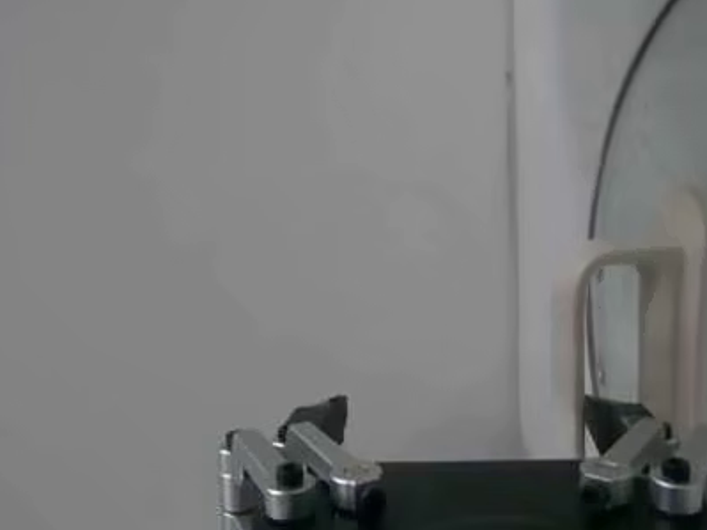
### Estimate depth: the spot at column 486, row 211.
From the viewpoint of this photo, the spot at column 486, row 211 is 535 millimetres away.

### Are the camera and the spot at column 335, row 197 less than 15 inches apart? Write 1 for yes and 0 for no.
0

